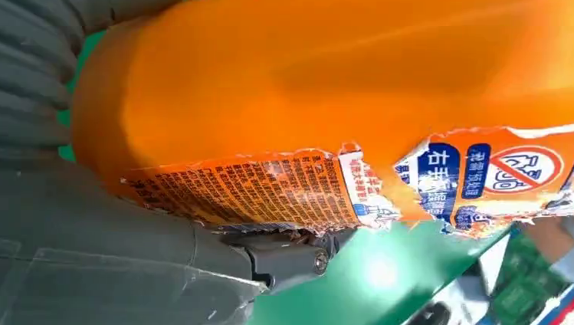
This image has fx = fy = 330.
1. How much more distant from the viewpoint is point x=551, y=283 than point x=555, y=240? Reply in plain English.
Close to 151.0 centimeters.
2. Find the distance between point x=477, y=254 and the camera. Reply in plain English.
It's about 74.5 centimeters away.
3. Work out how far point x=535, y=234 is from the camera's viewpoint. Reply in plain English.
The camera is 71.4 centimeters from point x=535, y=234.
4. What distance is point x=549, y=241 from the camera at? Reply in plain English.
The camera is 70.1 centimeters from point x=549, y=241.
